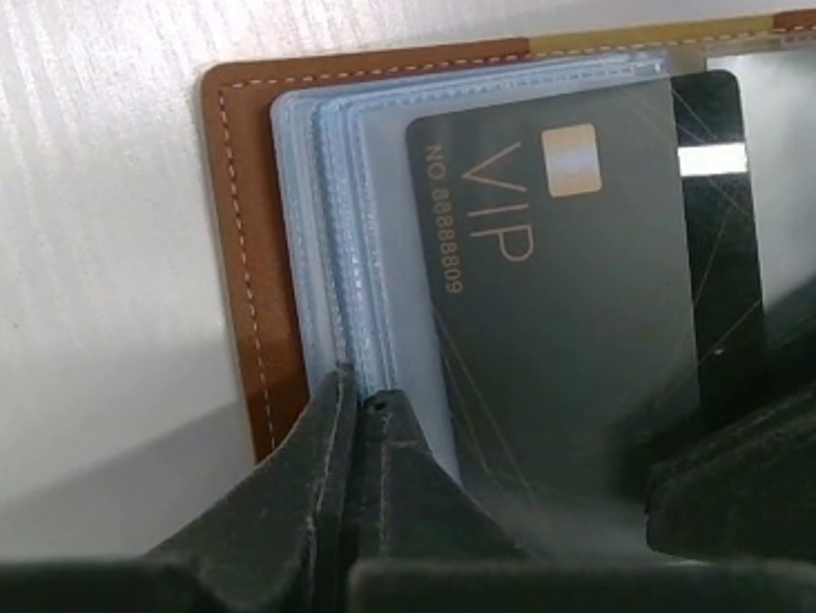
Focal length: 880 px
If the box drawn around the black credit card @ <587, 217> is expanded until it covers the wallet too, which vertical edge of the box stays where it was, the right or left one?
left
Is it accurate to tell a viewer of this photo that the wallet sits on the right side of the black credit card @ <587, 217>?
yes
